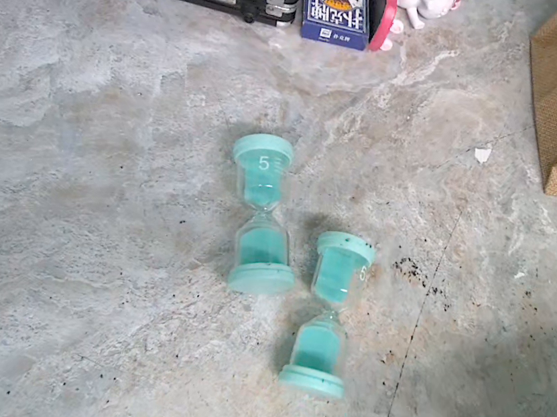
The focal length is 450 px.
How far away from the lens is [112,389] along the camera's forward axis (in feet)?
1.004

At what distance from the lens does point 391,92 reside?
1.331ft

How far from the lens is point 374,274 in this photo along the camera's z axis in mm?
347

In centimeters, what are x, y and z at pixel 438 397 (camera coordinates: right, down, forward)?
(12.1, 13.3, 32.1)

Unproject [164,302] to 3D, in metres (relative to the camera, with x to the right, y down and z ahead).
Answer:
(-0.071, 0.059, 0.326)

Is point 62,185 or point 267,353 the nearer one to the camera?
point 267,353

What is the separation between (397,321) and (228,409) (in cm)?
13.1

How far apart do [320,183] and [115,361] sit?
0.181m

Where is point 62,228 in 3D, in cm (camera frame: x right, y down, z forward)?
(-13.5, 1.2, 33.5)

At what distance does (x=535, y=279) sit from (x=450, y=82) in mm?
195

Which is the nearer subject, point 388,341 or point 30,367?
point 30,367

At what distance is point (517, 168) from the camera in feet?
1.303

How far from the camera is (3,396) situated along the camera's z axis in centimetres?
30.0

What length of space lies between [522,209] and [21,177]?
393mm

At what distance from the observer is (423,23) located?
0.427 meters

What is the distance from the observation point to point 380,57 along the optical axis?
41.8 centimetres

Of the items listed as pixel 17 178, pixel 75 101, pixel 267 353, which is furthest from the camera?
pixel 75 101

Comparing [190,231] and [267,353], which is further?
[190,231]

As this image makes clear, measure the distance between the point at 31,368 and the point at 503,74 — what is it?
455mm

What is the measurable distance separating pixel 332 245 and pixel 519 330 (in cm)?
18.0

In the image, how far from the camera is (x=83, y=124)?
36.0 cm

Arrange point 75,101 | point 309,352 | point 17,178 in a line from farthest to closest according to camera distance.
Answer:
1. point 75,101
2. point 17,178
3. point 309,352

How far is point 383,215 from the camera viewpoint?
1.197 ft
